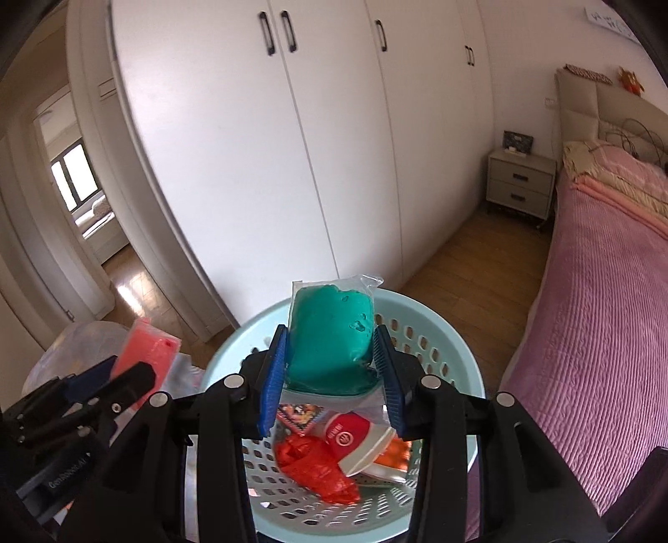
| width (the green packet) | 0.036 meters. |
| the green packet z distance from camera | 0.103 meters. |
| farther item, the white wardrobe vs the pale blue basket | The white wardrobe. |
